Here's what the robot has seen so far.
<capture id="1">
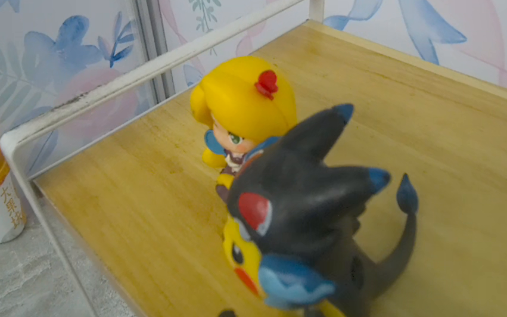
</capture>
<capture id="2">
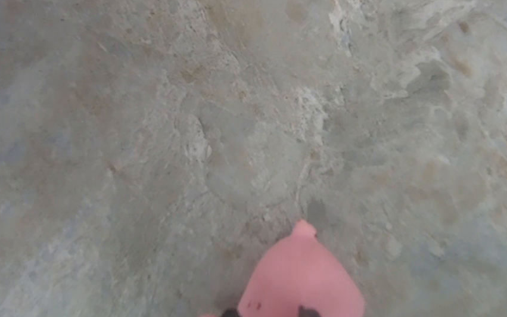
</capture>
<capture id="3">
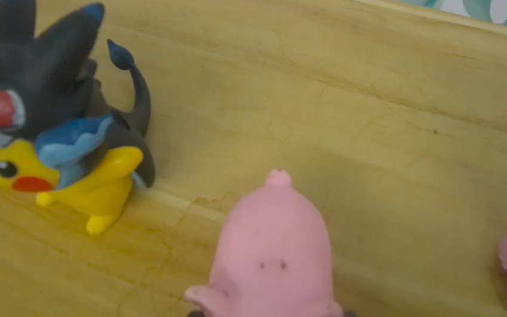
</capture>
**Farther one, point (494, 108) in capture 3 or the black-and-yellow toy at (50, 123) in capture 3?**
Point (494, 108) in capture 3

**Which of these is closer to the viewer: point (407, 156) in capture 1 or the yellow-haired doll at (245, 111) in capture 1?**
The yellow-haired doll at (245, 111) in capture 1

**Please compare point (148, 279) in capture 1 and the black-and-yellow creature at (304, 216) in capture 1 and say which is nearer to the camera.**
The black-and-yellow creature at (304, 216) in capture 1

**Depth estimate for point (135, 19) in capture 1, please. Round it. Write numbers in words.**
Twenty-six inches

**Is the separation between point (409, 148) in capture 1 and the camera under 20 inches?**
Yes

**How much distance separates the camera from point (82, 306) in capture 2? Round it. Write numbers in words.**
Five inches

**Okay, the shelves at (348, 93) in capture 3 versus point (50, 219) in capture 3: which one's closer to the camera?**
Point (50, 219) in capture 3

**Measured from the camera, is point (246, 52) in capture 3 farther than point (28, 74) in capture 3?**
Yes

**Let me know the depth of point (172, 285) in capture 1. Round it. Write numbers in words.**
Six inches

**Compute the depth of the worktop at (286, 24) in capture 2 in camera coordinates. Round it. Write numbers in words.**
Six inches

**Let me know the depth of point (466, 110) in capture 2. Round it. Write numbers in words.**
Six inches

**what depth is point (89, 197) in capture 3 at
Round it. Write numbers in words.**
Five inches

